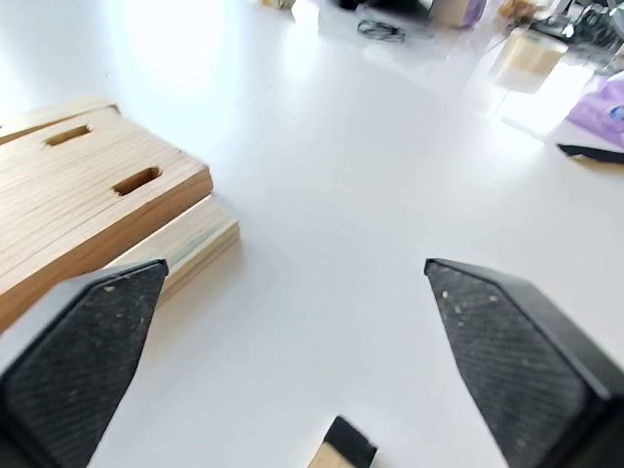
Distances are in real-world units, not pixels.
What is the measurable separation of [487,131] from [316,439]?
1.368ft

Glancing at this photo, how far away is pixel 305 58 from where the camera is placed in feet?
1.550

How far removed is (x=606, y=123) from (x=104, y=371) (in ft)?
2.065

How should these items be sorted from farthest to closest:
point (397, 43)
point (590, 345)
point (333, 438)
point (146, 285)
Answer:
point (397, 43)
point (333, 438)
point (146, 285)
point (590, 345)

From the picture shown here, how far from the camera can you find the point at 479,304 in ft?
0.232

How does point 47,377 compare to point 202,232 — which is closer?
point 47,377

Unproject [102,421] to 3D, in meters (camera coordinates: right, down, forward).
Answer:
(-0.046, 0.039, 0.066)

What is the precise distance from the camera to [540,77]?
0.557 metres

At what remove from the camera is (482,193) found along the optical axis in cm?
30.1

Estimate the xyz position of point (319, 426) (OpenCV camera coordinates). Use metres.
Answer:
(0.006, 0.091, 0.153)

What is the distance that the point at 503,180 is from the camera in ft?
1.056

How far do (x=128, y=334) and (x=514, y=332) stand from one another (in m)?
0.090

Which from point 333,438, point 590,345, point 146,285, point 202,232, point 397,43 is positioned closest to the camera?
point 590,345

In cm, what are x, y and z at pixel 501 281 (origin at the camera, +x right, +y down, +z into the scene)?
(4.4, 0.7, 6.7)

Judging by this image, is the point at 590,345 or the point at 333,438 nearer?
the point at 590,345

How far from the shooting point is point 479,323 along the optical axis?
71mm

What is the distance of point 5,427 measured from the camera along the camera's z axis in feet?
0.147

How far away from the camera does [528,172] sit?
0.338 m

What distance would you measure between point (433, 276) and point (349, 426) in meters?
0.098

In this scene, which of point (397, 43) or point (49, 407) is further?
point (397, 43)

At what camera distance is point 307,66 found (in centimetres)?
45.1

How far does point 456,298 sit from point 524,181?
0.327 meters
